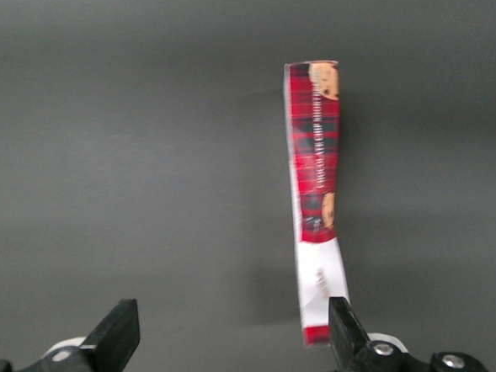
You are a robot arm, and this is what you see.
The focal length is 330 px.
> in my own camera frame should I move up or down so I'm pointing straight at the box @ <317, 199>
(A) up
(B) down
A
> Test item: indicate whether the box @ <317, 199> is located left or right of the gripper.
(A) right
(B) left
A
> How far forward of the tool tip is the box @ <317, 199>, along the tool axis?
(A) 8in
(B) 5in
B
